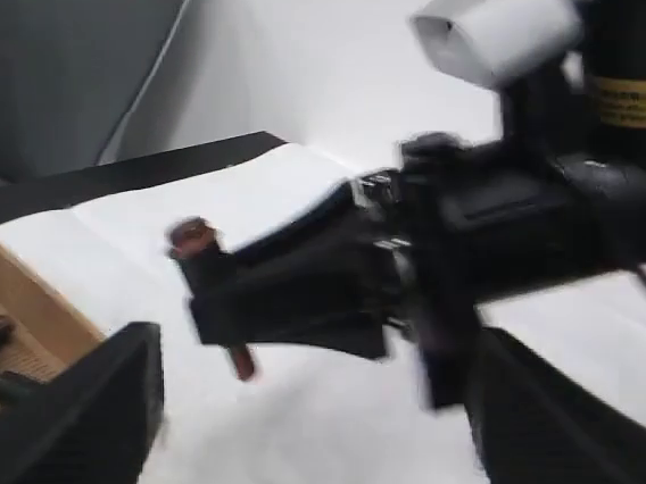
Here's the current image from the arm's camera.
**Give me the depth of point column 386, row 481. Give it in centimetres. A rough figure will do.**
36 centimetres from the camera.

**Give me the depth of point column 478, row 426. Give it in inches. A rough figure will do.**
That's 5 inches.

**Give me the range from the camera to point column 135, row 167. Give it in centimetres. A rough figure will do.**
63 centimetres, roughly.

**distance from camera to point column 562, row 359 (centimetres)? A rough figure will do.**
Approximately 51 centimetres.

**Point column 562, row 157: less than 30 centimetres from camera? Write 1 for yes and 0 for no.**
1

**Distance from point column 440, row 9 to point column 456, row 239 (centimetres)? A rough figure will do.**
Just about 7 centimetres.

